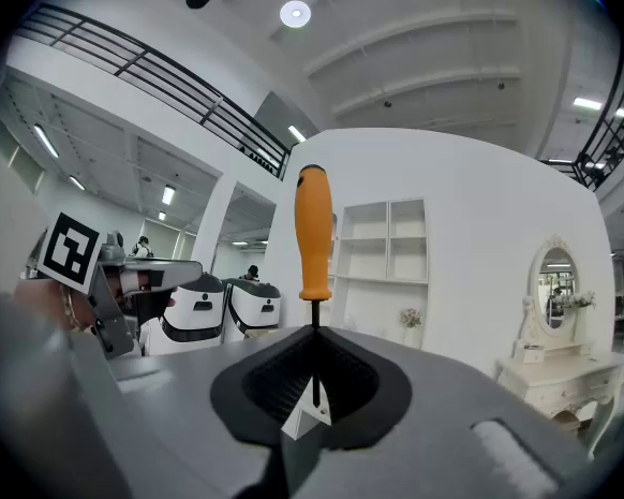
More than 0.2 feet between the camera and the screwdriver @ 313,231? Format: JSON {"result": true}
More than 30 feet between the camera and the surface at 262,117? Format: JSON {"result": false}
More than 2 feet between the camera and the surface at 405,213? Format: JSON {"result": true}
